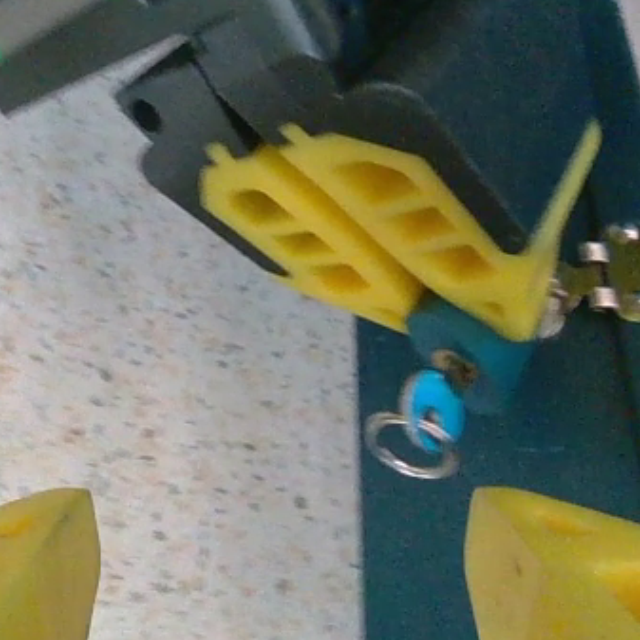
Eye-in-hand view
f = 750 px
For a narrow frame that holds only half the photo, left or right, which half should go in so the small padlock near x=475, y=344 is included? Right
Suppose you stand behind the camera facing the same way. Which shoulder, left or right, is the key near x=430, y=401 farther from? Left
